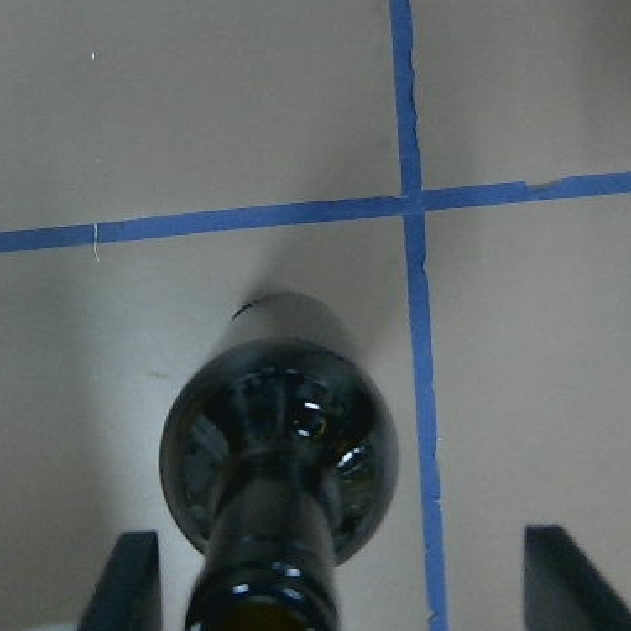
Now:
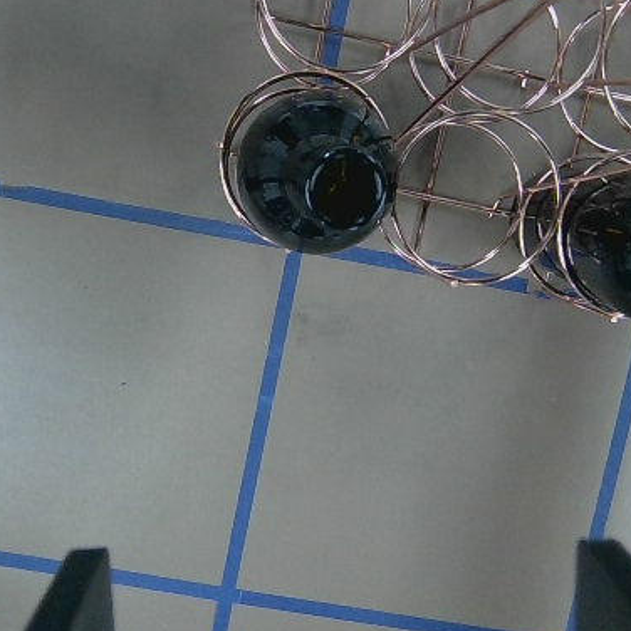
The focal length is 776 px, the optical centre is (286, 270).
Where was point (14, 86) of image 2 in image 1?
[516, 56]
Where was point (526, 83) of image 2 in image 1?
out of view
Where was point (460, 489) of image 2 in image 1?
out of view
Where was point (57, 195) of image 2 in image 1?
[602, 179]
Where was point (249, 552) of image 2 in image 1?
out of view
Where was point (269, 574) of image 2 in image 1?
out of view
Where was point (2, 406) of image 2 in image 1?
[589, 465]
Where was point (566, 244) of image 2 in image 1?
out of view
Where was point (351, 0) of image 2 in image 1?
out of view
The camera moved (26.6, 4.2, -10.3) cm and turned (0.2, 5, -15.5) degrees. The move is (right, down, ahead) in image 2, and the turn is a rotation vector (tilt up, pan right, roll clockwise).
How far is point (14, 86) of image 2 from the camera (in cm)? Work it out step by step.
In image 1: (516, 56)
Lens distortion: small
With the camera's turn undone = (516, 56) rotated by (-0.2, -5, 15.5) degrees = (491, 123)
Shift in x = 491 - 14 = 477 px
Pixels from centre = 491 - 286 = 205 px
Depth = (focal length · move right - pixels from centre · move ahead) / shift = (776 · 26.6 - 205 · (-10.3)) / 477 = (20641.6 - (-2111.5)) / 477 = 22753.1 / 477 = 47.7 cm
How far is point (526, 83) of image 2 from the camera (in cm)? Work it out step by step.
In image 1: out of view, so can't triangulate
Depth by eye ≈ 48.7 cm
